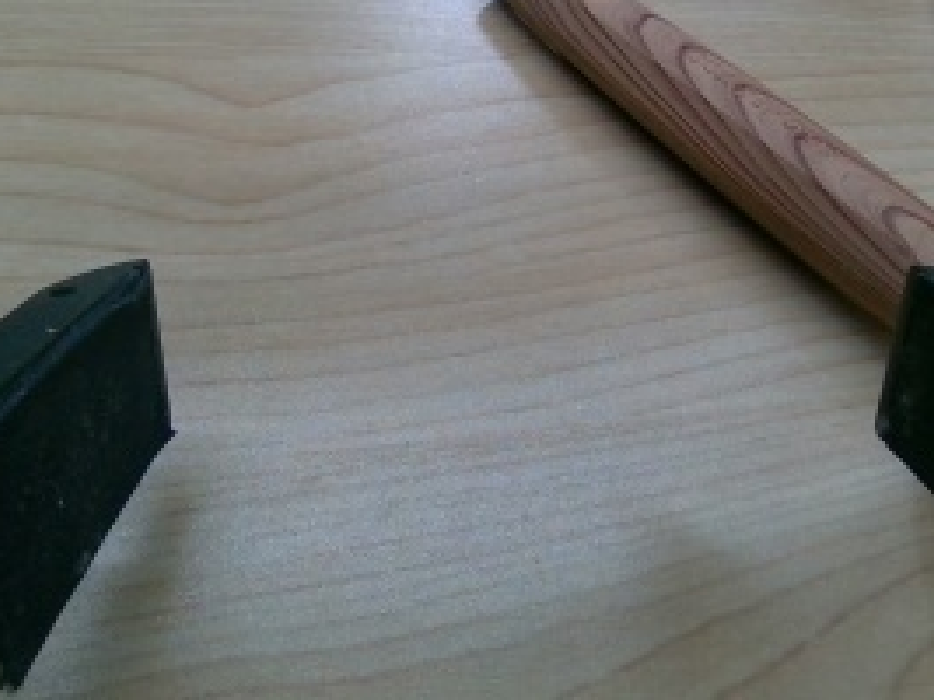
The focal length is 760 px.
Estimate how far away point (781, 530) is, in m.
0.113
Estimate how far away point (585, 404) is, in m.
0.121
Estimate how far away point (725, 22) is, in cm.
18.6
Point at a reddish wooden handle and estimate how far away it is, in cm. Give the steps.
Pixel: (823, 201)
Opposite edges: (705, 177), (768, 93)
Apparent size = √((768 - 705)² + (177 - 93)²) = 105 px
True size ≈ 1.9 cm
Distance = focal length × true size / apparent size = 760 × 1.9 / 105 = 13.8 cm
